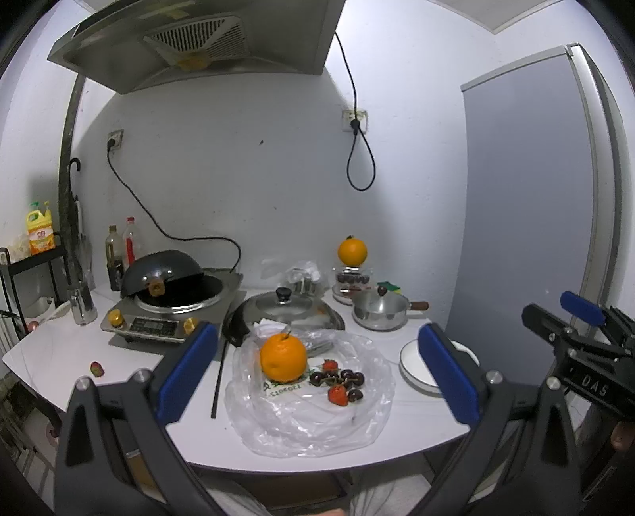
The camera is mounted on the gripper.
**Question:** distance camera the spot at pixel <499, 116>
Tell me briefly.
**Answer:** The spot at pixel <499, 116> has a depth from the camera of 46.5 cm.

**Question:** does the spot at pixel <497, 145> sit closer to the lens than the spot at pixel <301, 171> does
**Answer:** yes

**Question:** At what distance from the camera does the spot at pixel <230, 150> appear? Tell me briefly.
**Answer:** Looking through the camera, the spot at pixel <230, 150> is about 77.2 cm away.

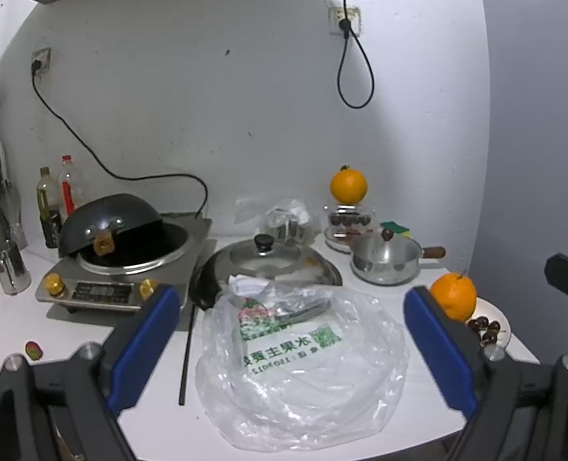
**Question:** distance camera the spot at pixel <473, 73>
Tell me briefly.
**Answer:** The spot at pixel <473, 73> has a depth from the camera of 76.3 cm.

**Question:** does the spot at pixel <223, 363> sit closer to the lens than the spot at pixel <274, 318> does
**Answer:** yes

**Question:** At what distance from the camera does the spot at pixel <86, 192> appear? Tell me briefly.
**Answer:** Looking through the camera, the spot at pixel <86, 192> is about 82.0 cm away.

